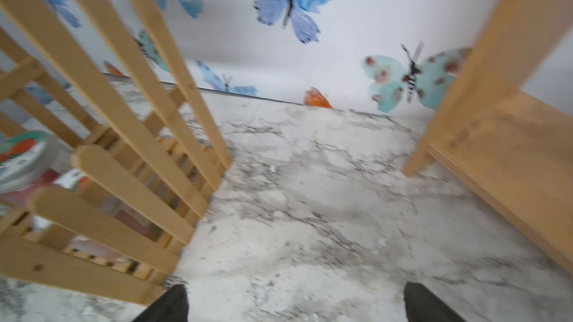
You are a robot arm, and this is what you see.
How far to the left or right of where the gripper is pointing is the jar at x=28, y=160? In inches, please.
11.9 in left, approximately.
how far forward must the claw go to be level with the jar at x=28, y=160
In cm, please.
17.2 cm or so.
